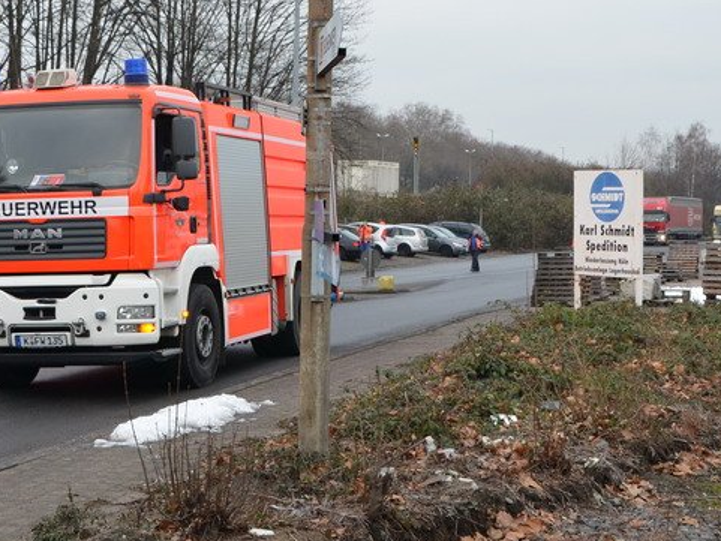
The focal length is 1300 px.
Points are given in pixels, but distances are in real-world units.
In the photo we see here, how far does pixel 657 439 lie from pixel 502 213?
64.2 m

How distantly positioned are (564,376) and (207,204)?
4250 mm

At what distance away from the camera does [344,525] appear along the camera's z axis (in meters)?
6.86

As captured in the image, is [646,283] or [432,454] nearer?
[432,454]

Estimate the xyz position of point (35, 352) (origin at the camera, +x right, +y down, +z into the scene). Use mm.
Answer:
(-3076, 777, 12343)

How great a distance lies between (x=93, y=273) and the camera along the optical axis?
12.4m

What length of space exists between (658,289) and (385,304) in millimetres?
6687

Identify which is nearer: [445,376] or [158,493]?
[158,493]

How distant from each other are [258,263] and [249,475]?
7.86 metres

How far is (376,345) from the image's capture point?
18545mm

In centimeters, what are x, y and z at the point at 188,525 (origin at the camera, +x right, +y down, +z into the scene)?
(-85, 126, 650)

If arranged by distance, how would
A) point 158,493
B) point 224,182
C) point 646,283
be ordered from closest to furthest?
point 158,493
point 224,182
point 646,283

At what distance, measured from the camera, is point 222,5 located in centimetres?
4643

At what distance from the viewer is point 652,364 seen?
43.2ft

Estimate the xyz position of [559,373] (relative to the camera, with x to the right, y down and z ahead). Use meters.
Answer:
(1.79, 0.93, 11.77)

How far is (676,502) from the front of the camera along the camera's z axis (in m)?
8.52

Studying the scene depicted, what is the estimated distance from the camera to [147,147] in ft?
40.8

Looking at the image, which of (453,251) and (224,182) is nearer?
(224,182)

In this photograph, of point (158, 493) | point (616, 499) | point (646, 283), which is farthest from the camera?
point (646, 283)

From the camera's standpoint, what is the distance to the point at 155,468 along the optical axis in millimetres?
7601

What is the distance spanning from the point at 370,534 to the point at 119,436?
3.57m

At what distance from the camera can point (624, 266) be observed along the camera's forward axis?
18459 mm

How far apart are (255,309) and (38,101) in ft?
12.5
